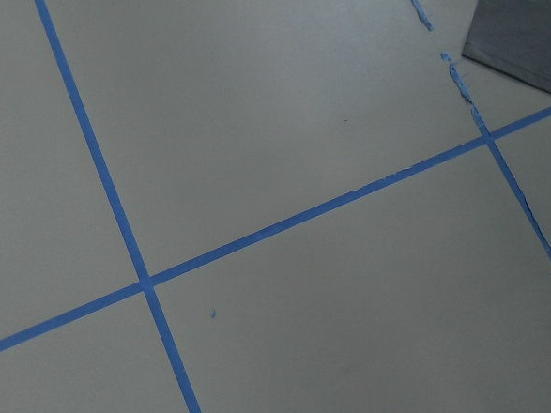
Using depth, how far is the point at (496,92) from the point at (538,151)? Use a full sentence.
A string stretched from the point at (496,92) to the point at (538,151) would measure 8.3 cm.
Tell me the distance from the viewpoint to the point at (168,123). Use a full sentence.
The depth at the point at (168,123) is 46.3 cm.
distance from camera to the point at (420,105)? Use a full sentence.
The depth at the point at (420,105) is 49.4 cm.
